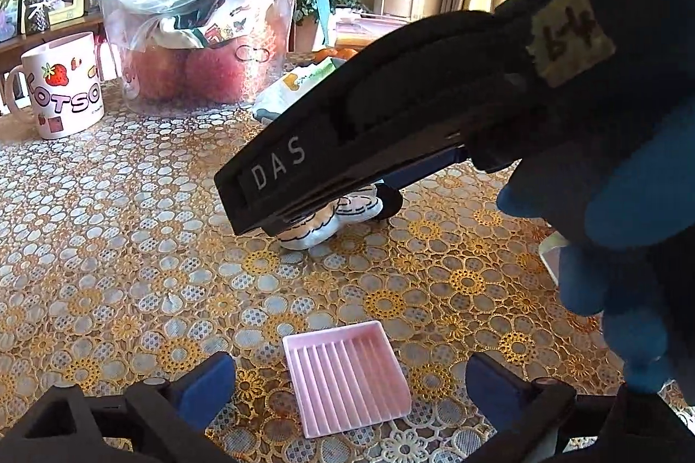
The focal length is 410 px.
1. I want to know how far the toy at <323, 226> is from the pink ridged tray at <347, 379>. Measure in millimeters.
81 millimeters.
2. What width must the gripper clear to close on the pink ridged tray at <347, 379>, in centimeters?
4.2 centimeters.
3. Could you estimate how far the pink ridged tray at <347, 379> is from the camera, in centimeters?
15.7 centimeters.
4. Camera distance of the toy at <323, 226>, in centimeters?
20.5 centimeters.
